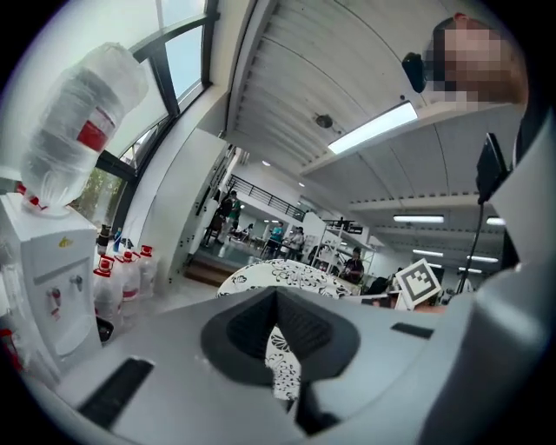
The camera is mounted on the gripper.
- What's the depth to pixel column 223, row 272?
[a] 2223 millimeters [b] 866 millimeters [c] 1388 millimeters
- [a]
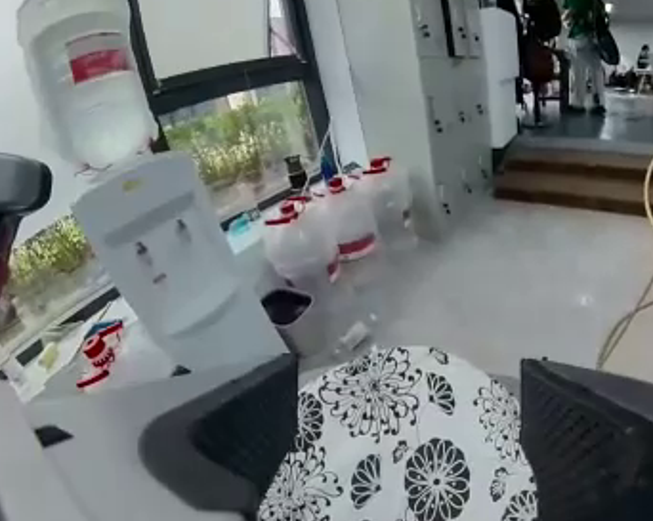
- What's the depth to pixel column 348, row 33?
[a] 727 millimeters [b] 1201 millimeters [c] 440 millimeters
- [b]
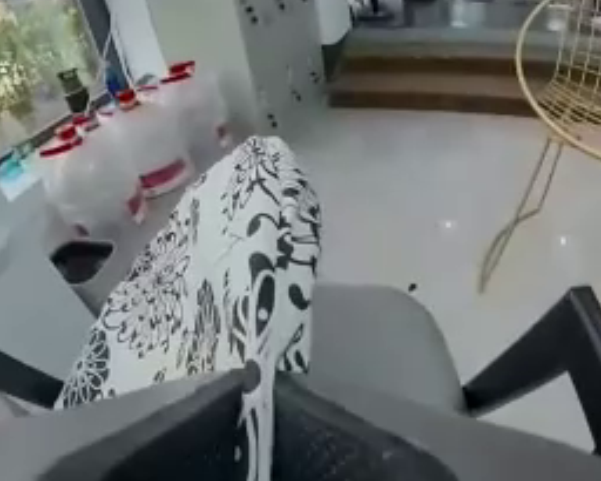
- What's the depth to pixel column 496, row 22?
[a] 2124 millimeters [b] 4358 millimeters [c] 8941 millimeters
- [a]
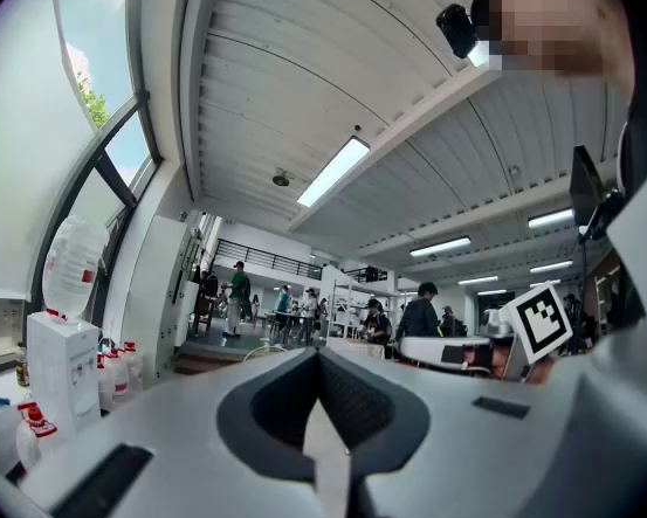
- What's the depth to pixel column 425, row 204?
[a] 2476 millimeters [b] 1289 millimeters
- [a]
